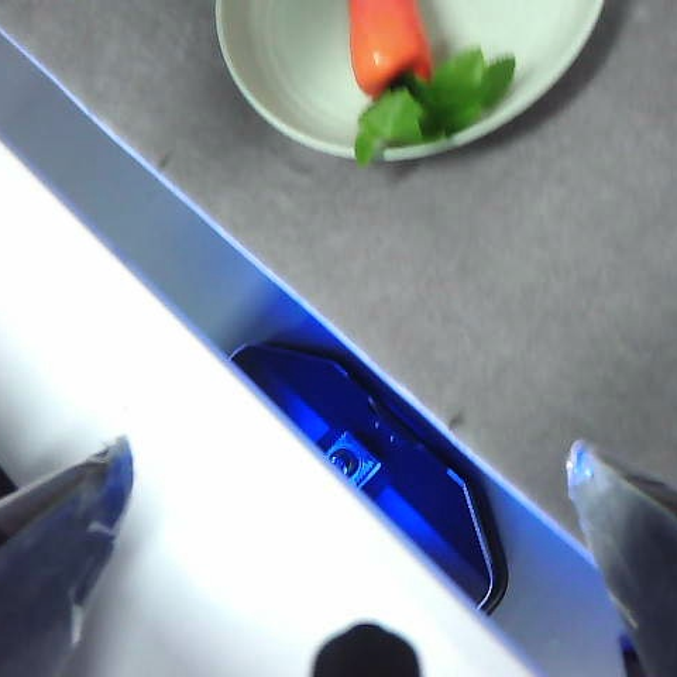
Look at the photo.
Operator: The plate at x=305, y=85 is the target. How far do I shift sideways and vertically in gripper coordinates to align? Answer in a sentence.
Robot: To center the plate at x=305, y=85 on the tool axis, the gripper moves 2.7 centimeters to the left and 7.4 centimeters up.
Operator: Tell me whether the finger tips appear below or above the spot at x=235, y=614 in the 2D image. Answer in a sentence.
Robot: In the 2D image, the finger tips are above the spot at x=235, y=614.
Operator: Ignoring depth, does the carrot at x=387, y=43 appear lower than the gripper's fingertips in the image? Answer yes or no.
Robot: No.
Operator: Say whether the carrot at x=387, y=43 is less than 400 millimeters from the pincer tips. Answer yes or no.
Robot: yes
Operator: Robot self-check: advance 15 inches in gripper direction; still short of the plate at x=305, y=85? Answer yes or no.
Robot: no
